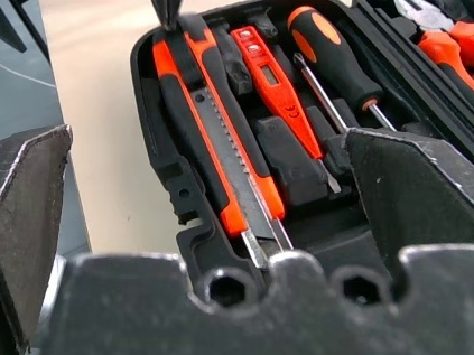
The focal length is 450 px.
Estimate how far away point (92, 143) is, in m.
0.263
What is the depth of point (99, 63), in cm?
30.7
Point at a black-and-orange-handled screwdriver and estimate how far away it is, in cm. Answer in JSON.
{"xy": [336, 61], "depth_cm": 25.2}
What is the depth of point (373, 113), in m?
0.235
